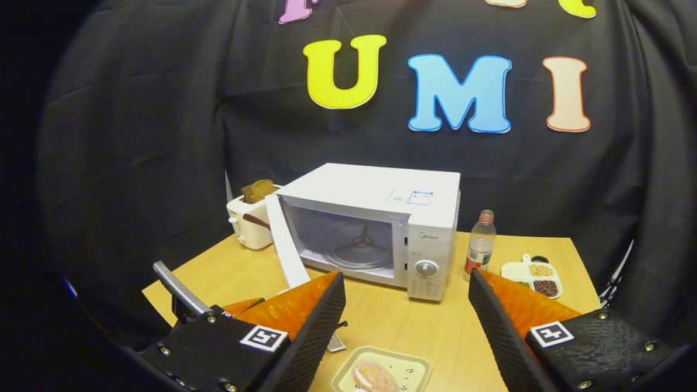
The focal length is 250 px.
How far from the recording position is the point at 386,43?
705 millimetres

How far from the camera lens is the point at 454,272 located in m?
0.58

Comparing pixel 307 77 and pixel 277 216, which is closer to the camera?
pixel 277 216

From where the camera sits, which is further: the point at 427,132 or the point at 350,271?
the point at 427,132

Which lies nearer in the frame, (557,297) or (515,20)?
(557,297)

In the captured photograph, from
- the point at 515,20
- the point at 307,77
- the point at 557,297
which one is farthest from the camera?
the point at 307,77

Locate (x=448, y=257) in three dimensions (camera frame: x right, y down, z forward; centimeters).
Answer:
(17.7, 13.3, 41.8)

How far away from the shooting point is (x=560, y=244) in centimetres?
55.1

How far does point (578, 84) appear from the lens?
18.07 inches

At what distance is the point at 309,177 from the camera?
68.1 centimetres

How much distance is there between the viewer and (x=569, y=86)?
1.576ft

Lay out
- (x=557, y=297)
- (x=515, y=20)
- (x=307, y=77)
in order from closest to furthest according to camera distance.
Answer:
(x=557, y=297) → (x=515, y=20) → (x=307, y=77)

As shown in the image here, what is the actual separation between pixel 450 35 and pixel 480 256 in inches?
30.60

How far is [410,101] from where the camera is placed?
75.2 cm

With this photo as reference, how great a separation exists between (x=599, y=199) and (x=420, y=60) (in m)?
0.86

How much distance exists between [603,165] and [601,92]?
0.30 m

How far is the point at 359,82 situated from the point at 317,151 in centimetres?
34.4

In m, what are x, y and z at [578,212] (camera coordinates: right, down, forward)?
(0.799, 0.097, 0.594)

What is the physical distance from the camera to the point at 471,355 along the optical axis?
1.095 feet

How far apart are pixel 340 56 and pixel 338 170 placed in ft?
1.64

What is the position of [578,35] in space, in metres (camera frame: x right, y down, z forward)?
(0.747, -0.621, 0.376)

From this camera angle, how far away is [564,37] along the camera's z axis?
413 mm

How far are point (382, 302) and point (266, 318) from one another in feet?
1.58
